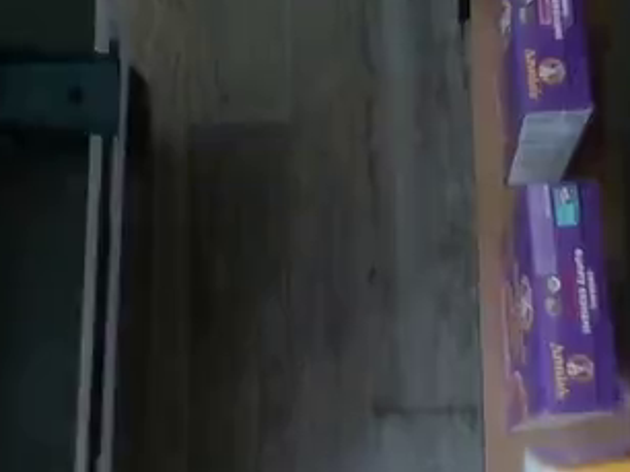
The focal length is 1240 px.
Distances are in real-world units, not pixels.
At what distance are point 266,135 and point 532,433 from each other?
0.34 meters

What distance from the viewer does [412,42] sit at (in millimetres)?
1067

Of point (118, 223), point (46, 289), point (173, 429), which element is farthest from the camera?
point (173, 429)

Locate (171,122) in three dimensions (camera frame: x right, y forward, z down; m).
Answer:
(-0.119, 1.063, -0.095)

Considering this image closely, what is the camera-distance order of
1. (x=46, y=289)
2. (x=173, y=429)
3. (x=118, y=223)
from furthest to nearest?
(x=173, y=429) > (x=118, y=223) > (x=46, y=289)

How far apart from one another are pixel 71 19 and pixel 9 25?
3.4 cm

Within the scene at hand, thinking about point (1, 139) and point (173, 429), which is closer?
point (1, 139)

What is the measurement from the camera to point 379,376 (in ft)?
3.30

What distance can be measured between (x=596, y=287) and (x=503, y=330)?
0.21m

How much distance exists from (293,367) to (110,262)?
1.001 feet

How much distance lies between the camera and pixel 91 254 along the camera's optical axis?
0.70 m

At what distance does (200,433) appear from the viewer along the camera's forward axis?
1.00m

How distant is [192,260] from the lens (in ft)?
3.40

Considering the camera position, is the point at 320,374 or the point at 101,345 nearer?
the point at 101,345

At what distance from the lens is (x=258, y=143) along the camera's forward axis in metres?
1.05

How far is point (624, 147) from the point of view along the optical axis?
1.099 feet

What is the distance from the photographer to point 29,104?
2.241 feet

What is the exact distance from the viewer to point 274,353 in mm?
1015

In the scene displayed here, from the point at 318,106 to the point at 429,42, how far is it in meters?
0.11

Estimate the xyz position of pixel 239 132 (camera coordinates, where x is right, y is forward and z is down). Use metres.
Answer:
(-0.063, 1.058, -0.087)

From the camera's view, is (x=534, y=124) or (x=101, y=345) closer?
(x=101, y=345)

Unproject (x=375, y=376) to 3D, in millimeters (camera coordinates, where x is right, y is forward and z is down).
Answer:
(49, 1005, 113)

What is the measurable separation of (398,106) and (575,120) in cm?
30.0
